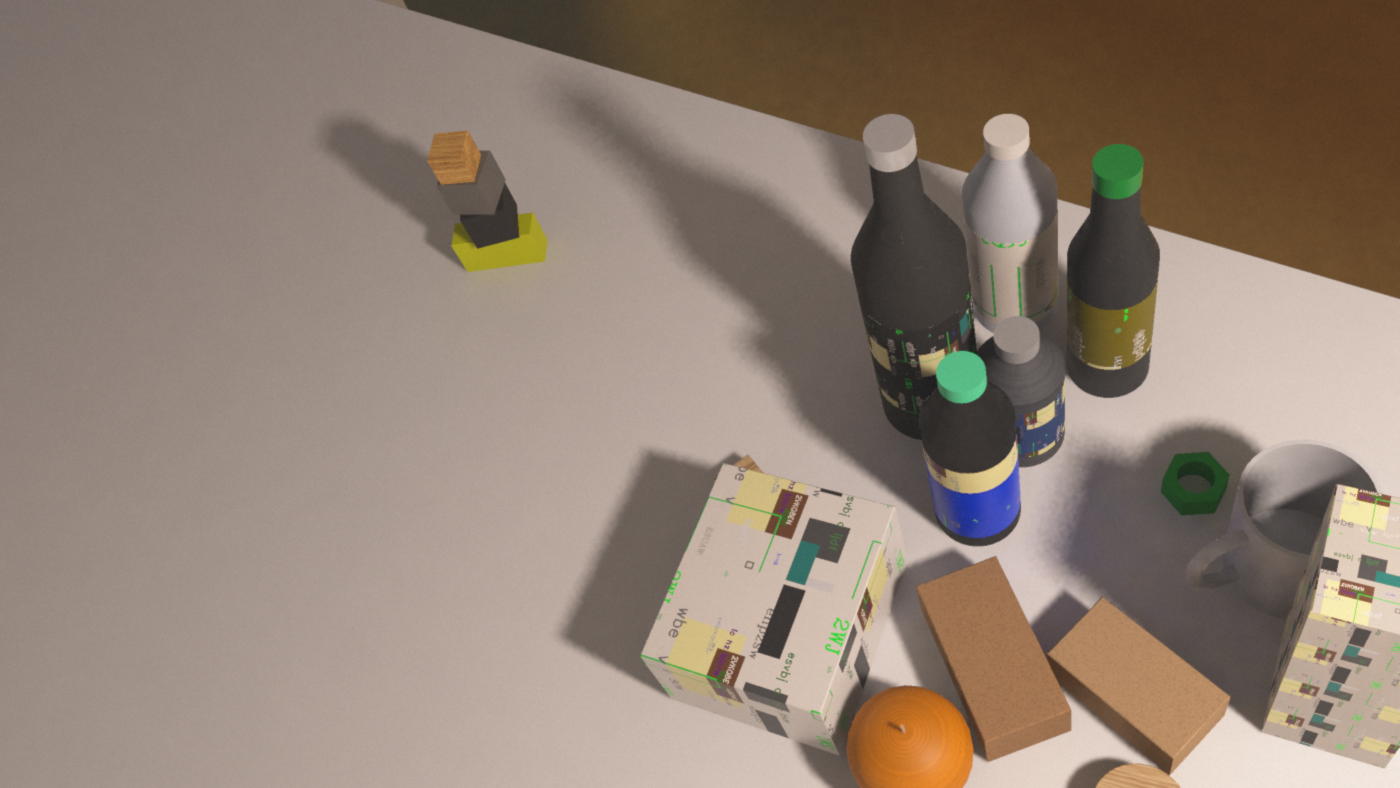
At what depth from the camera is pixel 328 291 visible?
4.021 ft

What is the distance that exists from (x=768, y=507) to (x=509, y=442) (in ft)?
0.923

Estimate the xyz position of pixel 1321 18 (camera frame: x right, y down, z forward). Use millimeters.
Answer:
(1038, -627, 2182)

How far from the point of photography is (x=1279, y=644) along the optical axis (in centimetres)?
85.7

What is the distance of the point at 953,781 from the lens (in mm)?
808

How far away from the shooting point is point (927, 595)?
2.901 ft

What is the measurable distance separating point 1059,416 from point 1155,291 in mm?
109

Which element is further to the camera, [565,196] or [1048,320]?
[565,196]

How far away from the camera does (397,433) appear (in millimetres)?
1118

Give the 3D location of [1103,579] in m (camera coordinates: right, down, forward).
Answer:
(0.280, 0.129, 0.907)

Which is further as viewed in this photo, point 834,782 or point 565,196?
point 565,196

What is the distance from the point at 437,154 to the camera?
1.070 m

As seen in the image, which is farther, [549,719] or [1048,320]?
[1048,320]

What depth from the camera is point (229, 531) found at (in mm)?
1105

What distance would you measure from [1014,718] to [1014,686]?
2.1cm

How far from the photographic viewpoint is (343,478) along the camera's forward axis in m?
1.106

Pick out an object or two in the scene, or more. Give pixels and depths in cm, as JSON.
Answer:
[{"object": "box", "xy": [779, 606], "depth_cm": 85.7}]

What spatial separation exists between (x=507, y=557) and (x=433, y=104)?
533 millimetres
